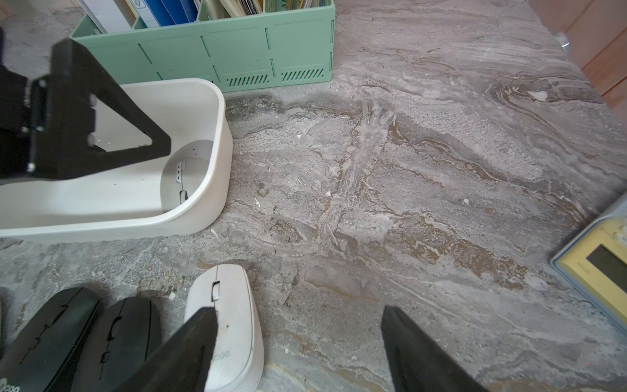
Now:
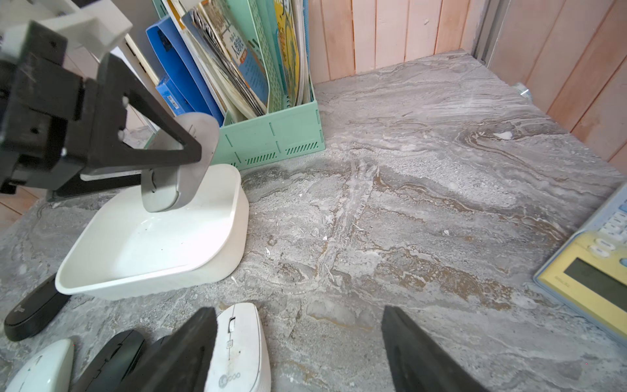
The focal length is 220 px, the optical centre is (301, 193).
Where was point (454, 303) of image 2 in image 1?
[467, 280]
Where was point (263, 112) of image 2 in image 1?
[255, 10]
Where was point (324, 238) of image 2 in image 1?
[327, 194]
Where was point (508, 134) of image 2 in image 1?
[544, 95]
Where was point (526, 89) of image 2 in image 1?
[567, 41]
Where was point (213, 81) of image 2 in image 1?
out of view
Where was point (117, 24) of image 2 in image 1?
out of view
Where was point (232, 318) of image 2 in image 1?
[216, 283]
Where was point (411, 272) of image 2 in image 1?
[425, 242]
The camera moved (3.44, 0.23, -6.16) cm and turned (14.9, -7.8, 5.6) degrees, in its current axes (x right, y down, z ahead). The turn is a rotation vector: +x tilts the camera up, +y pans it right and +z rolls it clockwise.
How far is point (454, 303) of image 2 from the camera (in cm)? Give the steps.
Match in image 1: (467, 280)
Lens distortion: small, but non-square pixels can throw off triangulation
Depth ~ 21.6 cm
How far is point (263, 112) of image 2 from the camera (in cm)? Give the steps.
Match in image 1: (255, 10)
Lens distortion: small, but non-square pixels can throw off triangulation
Depth ~ 40.1 cm
